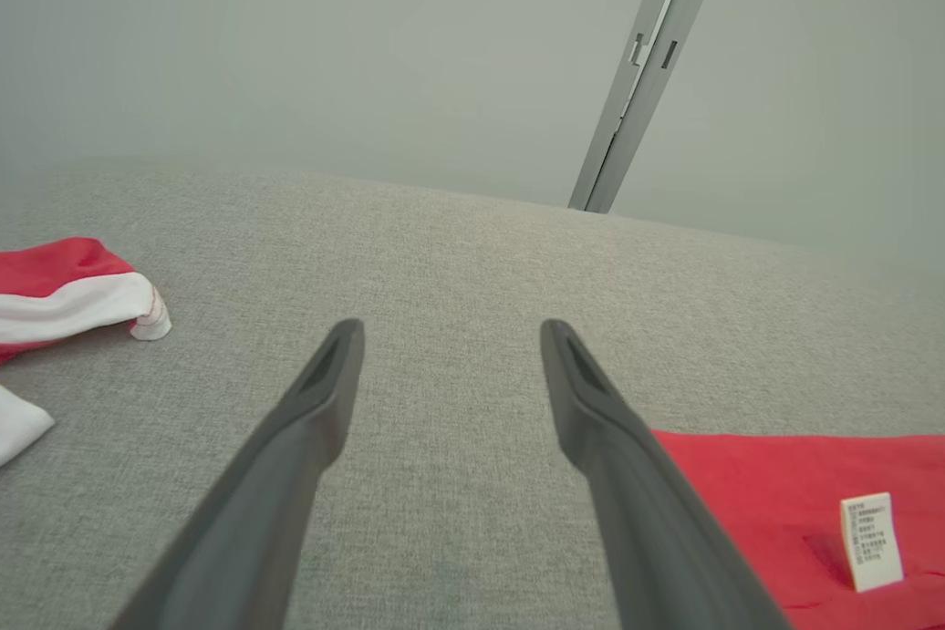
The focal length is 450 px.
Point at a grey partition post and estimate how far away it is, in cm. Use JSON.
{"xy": [665, 19], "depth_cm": 57.1}
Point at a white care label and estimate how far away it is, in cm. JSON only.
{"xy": [867, 521], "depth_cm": 15.4}
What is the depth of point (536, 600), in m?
0.153
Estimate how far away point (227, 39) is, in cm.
58.1
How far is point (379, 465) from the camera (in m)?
0.181
